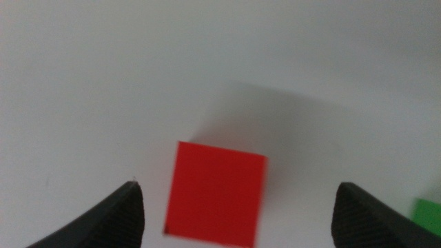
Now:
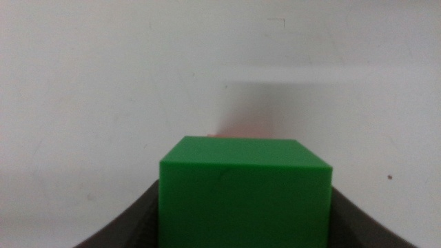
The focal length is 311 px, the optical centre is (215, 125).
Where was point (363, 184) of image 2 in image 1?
out of view
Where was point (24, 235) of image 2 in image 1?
out of view
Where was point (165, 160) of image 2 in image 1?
moved
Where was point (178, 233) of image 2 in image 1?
moved
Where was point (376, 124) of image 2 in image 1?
out of view
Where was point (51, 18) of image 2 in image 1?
out of view
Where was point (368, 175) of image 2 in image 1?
out of view
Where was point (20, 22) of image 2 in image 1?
out of view
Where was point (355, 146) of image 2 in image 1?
out of view
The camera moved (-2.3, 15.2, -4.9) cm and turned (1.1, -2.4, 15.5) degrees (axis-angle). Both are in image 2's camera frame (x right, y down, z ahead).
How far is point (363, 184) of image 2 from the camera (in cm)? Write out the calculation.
In image 1: out of view, so can't triangulate
Estimated depth ~ 24.4 cm
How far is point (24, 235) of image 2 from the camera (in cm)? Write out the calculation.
In image 1: out of view, so can't triangulate
Estimated depth ~ 25.5 cm
